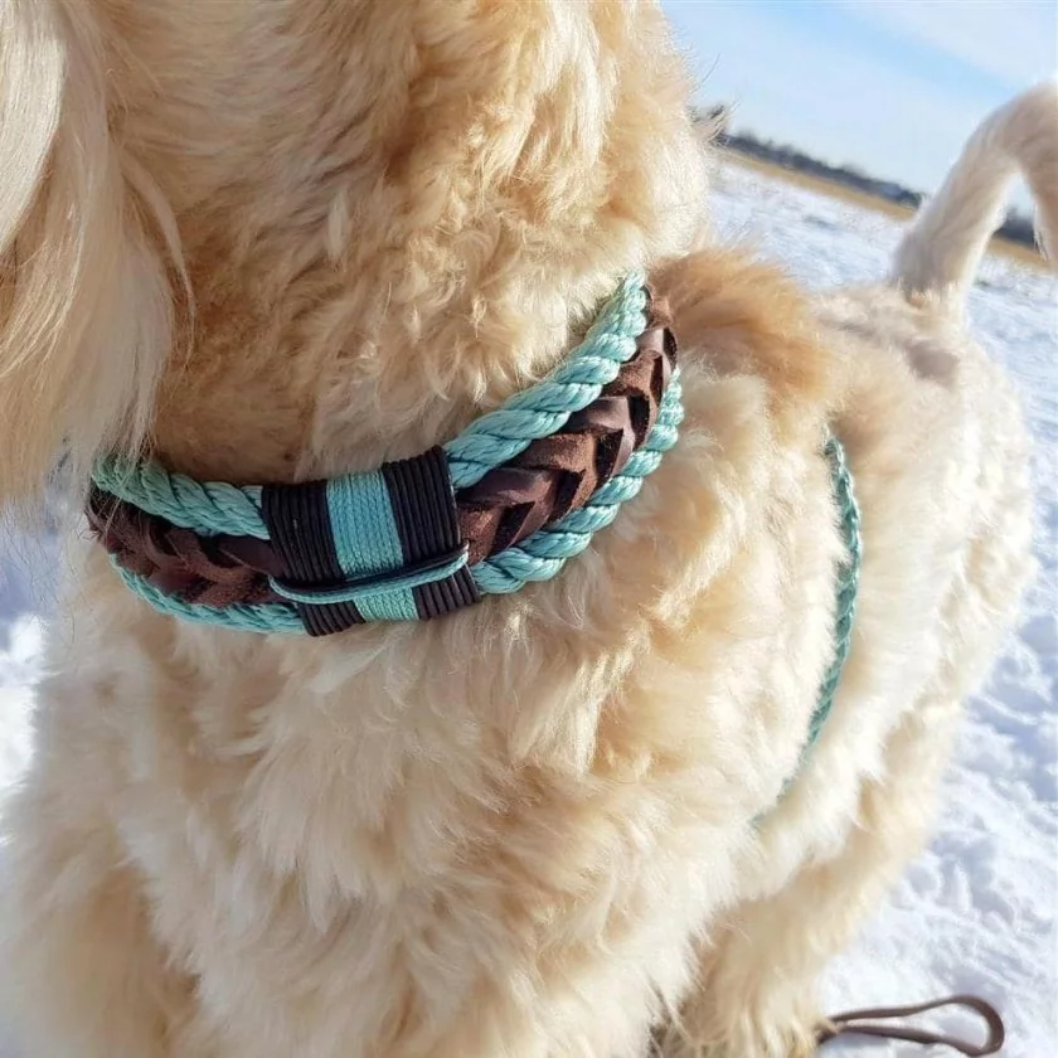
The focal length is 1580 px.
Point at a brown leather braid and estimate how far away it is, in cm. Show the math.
Position in the image: (480, 504)
Endpoints: (127, 569), (651, 423)
Size in the image = √((651 − 127)² + (569 − 423)²) = 544 px
Real size ≈ 14.0 cm
Depth = focal length × real size / size in the image = 1580 × 14.0 / 544 = 40.7 cm
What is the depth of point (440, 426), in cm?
41.0
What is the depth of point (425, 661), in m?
0.43
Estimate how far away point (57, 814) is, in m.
0.50
